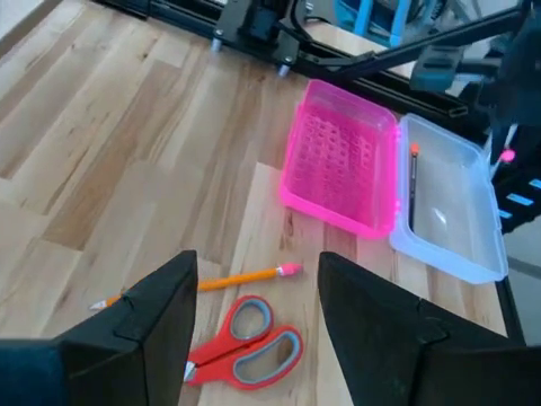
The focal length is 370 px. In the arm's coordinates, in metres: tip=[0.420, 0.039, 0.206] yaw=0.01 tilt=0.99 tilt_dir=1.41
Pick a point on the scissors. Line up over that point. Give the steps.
Scissors: at (246, 350)
Going straight down, the gripper lands at: (173, 391)
Gap right in the image ≈ 0.058 m
Gap up in the image ≈ 0.032 m
Image right, in the arm's axes = (cos(yaw), sin(yaw)) = (cos(0.01), sin(0.01)) = (1.000, 0.010)
Image up, in the arm's axes = (-sin(yaw), cos(yaw)) = (-0.010, 1.000)
Move = gap right × image right + gap up × image up = 0.058 × (1.000, 0.010) + 0.032 × (-0.010, 1.000) = (0.058, 0.033) m
New position = tip + move = (0.420, 0.039) + (0.058, 0.033) = (0.478, 0.072) m
Distance to move = √(0.058² + 0.033²) = 0.067 m
Lined up before moving (within 0.02 m)? 0.067 ≥ 0.02, so no
